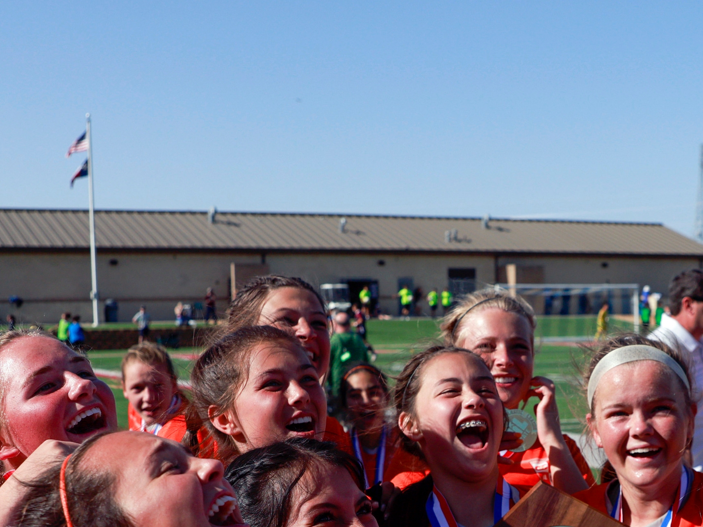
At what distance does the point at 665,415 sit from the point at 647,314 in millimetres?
35950

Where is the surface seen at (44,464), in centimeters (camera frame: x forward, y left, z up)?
(210, 60, -41)

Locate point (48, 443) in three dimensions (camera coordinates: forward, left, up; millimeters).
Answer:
(2158, 612, -377)

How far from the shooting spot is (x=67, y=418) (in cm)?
277

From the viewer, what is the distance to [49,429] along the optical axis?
9.03 ft

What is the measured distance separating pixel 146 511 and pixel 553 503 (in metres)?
0.99

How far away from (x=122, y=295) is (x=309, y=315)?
48.5 m

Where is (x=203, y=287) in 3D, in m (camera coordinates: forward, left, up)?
(52.67, 7.37, -1.34)

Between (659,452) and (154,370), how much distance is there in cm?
296

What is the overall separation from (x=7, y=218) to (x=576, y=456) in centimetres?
5360

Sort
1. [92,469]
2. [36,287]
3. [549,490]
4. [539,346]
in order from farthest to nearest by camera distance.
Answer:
[36,287] > [539,346] > [549,490] > [92,469]

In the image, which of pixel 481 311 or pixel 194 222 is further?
pixel 194 222

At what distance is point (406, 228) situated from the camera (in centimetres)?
5942

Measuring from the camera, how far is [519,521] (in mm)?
2261

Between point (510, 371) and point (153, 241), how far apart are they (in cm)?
5016

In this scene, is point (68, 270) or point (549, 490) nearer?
point (549, 490)

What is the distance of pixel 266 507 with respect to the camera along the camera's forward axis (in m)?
2.13

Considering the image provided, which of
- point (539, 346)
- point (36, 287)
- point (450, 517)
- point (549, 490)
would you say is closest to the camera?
point (549, 490)

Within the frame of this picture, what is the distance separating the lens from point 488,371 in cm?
315

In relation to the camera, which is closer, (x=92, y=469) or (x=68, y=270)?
(x=92, y=469)

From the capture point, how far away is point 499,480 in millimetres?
3049

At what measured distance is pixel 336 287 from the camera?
39.5 m

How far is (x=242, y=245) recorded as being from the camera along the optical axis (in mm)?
53787
